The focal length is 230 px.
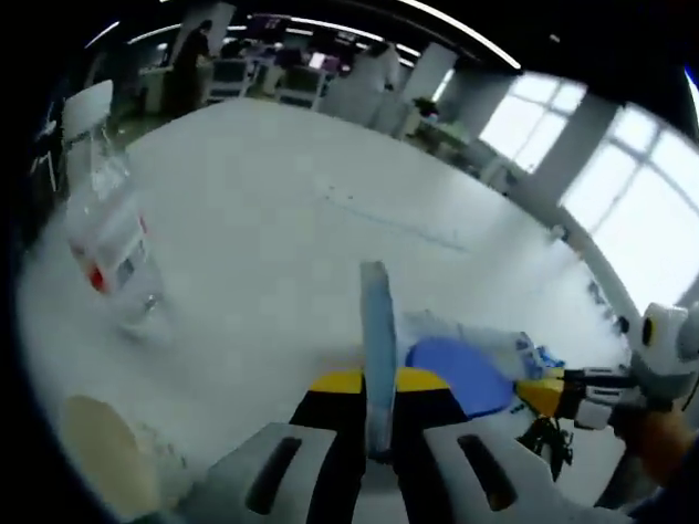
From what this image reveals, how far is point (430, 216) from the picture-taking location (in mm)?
420

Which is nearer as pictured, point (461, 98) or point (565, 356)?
point (565, 356)

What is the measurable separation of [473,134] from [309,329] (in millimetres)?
4794

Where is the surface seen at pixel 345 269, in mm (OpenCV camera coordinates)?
(-4, 8, 254)

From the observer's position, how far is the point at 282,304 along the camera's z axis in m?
0.20

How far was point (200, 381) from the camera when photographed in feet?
0.42

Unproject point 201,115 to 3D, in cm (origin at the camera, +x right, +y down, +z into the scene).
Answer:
(-41.7, -39.9, 45.7)

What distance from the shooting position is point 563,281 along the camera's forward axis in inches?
20.99

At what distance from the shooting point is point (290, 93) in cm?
187.9

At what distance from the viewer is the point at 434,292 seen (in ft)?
0.91

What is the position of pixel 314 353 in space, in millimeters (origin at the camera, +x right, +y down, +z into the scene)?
(-29, 73, 178)

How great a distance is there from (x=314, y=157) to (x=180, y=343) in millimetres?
400

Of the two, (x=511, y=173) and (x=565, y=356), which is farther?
(x=511, y=173)

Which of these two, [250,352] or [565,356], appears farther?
[565,356]

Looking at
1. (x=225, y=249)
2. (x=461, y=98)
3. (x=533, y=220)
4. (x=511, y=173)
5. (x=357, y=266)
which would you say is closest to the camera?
(x=225, y=249)

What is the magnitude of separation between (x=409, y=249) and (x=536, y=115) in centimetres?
373.3

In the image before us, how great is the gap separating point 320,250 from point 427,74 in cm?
568.9

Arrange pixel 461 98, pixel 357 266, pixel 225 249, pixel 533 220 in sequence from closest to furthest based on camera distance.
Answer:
1. pixel 225 249
2. pixel 357 266
3. pixel 533 220
4. pixel 461 98

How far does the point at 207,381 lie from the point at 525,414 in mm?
250

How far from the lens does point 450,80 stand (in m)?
3.98

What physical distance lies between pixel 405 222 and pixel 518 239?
0.46 m

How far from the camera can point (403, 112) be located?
1.00m

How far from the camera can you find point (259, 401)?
13.5 centimetres
